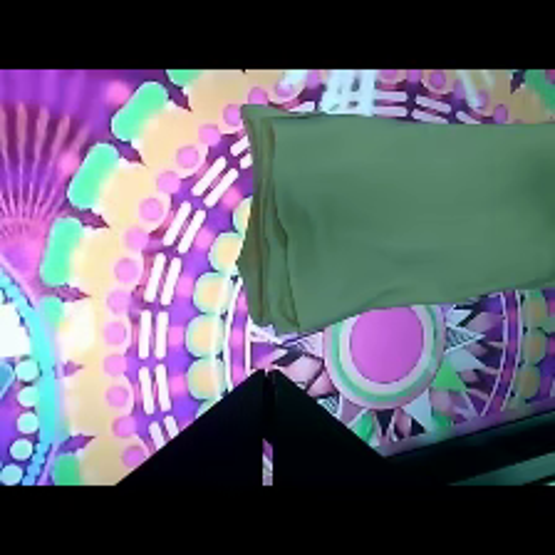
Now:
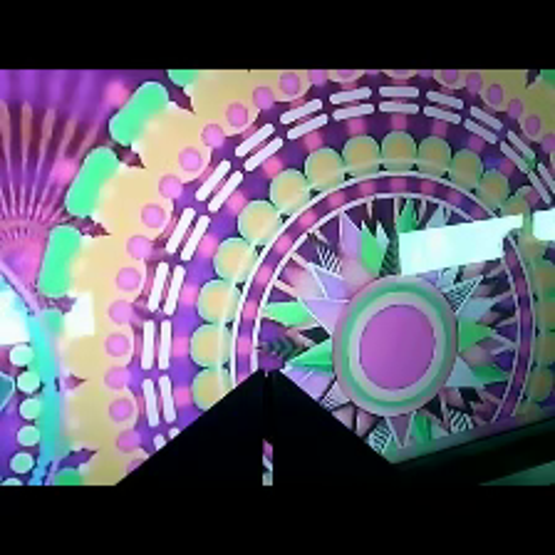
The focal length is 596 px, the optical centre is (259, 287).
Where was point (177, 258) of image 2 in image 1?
[174, 251]
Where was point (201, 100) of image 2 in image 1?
[199, 99]
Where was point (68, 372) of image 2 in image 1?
[66, 360]
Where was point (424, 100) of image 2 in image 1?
[413, 104]
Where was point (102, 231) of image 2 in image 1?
[102, 223]
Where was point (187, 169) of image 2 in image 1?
[184, 166]
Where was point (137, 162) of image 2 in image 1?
[137, 158]
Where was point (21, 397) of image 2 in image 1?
[20, 385]
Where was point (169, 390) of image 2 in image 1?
[164, 378]
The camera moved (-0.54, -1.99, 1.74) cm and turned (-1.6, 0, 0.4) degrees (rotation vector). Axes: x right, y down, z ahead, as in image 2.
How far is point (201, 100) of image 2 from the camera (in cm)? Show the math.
Match in image 1: (199, 99)
Lens distortion: small
With the camera's turn undone = (199, 99) rotated by (1.6, 0, -0.4) degrees = (197, 81)
Disparity in y = 81 − 100 = -19 px
Pixels from centre = 81 − 287 = -206 px
Depth = (focal length × move down − pixels from centre × move ahead) / disparity = (596 × (-1.99) − (-206) × 1.74) / (-19) = (-1186.04 − (-358.44)) / (-19) = -827.6 / (-19) = 43.6 cm
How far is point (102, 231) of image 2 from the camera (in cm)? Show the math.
Match in image 1: (102, 223)
Lens distortion: small
With the camera's turn undone = (102, 223) rotated by (1.6, 0, -0.4) degrees = (101, 207)
Disparity in y = 207 − 231 = -24 px
Pixels from centre = 207 − 287 = -80 px
Depth = (focal length × move down − pixels from centre × move ahead) / disparity = (596 × (-1.99) − (-80) × 1.74) / (-24) = (-1186.04 − (-139.2)) / (-24) = -1046.84 / (-24) = 43.6 cm
